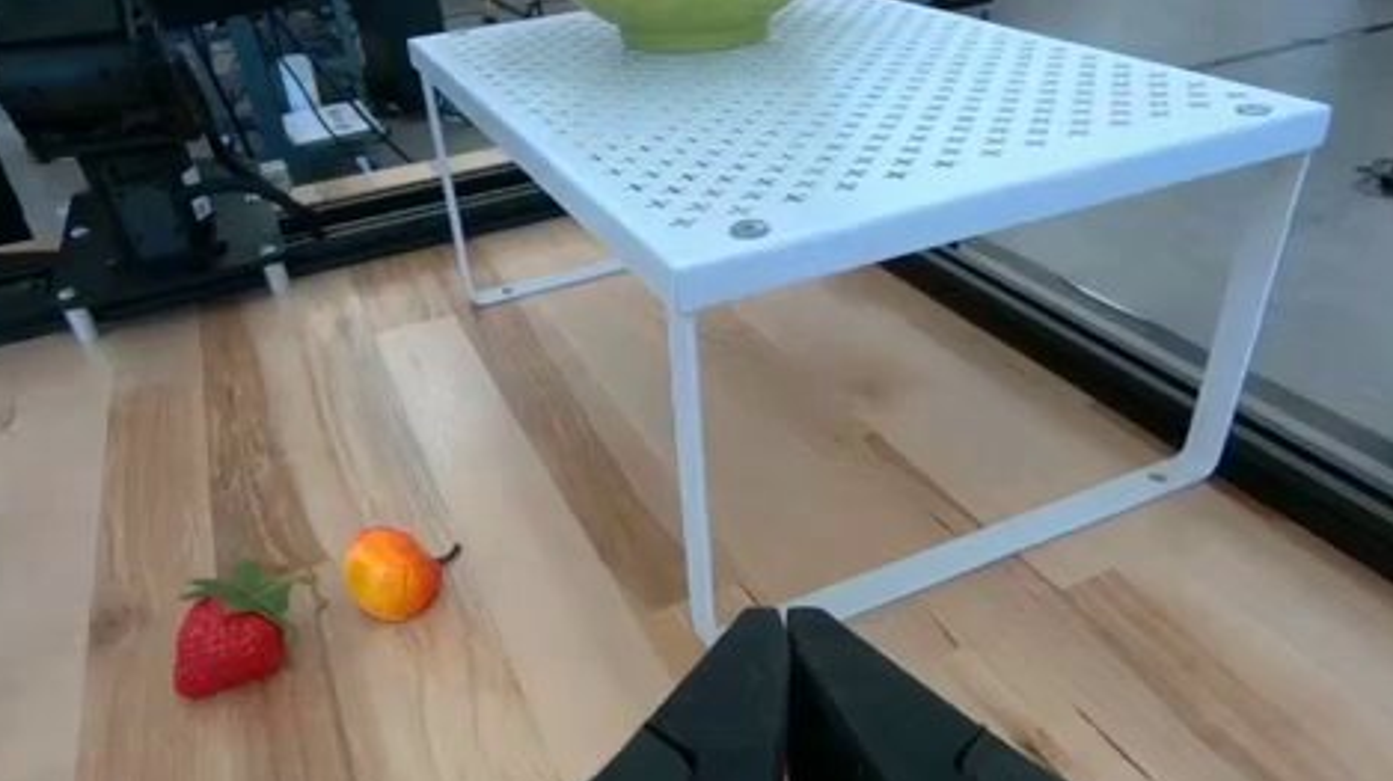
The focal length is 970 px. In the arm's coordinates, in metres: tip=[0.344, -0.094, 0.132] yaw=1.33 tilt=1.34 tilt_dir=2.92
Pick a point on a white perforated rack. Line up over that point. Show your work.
White perforated rack: at (913, 126)
Spot straight below the gripper: below the image
Error right in the image ≈ 0.056 m
Error up in the image ≈ 0.232 m
Image right, in the arm's axes = (cos(yaw), sin(yaw)) = (cos(1.33), sin(1.33)) = (0.238, 0.971)
Image up, in the arm's axes = (-sin(yaw), cos(yaw)) = (-0.971, 0.238)
Move = error right × image right + error up × image up = 0.056 × (0.238, 0.971) + 0.232 × (-0.971, 0.238) = (-0.212, 0.110) m
New position = tip + move = (0.344, -0.094) + (-0.212, 0.110) = (0.132, 0.016) m
Distance to move = √((-0.212)² + 0.110²) = 0.239 m
Lined up to begin with (within 0.02 m)? 0.239 ≥ 0.02, so no
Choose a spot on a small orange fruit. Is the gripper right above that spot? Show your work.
Small orange fruit: at (390, 571)
Spot straight below the gripper: below the image
Error right in the image ≈ -0.124 m
Error up in the image ≈ 0.171 m
Image right, in the arm's axes = (cos(yaw), sin(yaw)) = (cos(1.33), sin(1.33)) = (0.238, 0.971)
Image up, in the arm's axes = (-sin(yaw), cos(yaw)) = (-0.971, 0.238)
Move = error right × image right + error up × image up = -0.124 × (0.238, 0.971) + 0.171 × (-0.971, 0.238) = (-0.196, -0.080) m
New position = tip + move = (0.344, -0.094) + (-0.196, -0.080) = (0.148, -0.174) m
Distance to move = √((-0.196)² + (-0.080)²) = 0.212 m
Lined up (within 0.02 m)? 0.212 ≥ 0.02, so no
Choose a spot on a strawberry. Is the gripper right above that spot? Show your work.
Strawberry: at (233, 625)
Spot straight below the gripper: below the image
Error right in the image ≈ -0.167 m
Error up in the image ≈ 0.145 m
Image right, in the arm's axes = (cos(yaw), sin(yaw)) = (cos(1.33), sin(1.33)) = (0.238, 0.971)
Image up, in the arm's axes = (-sin(yaw), cos(yaw)) = (-0.971, 0.238)
Move = error right × image right + error up × image up = -0.167 × (0.238, 0.971) + 0.145 × (-0.971, 0.238) = (-0.181, -0.128) m
New position = tip + move = (0.344, -0.094) + (-0.181, -0.128) = (0.163, -0.222) m
Distance to move = √((-0.181)² + (-0.128)²) = 0.222 m
Lined up (within 0.02 m)? 0.222 ≥ 0.02, so no
